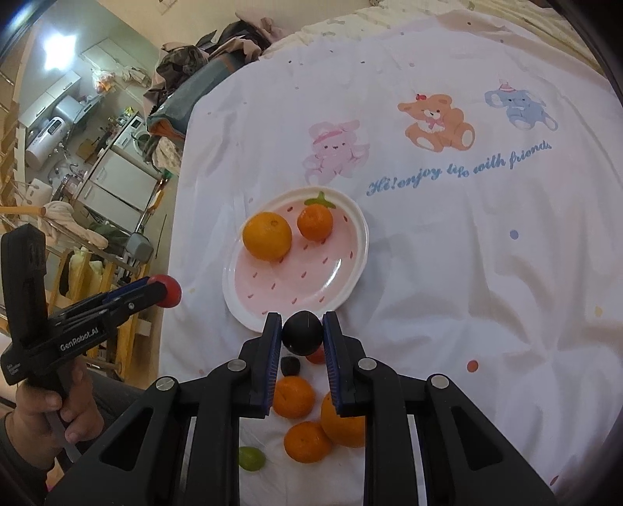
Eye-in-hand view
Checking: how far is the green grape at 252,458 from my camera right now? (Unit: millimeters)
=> Close to 181 millimeters.
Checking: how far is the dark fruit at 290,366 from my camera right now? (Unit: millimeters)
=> Close to 233 millimeters.
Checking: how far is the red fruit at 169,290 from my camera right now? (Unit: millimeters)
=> Close to 197 millimeters.
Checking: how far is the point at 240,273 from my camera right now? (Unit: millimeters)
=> Close to 323 millimeters.
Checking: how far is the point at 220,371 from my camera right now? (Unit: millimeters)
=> Close to 75 millimeters.
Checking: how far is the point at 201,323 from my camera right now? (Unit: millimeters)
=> Close to 311 millimeters.
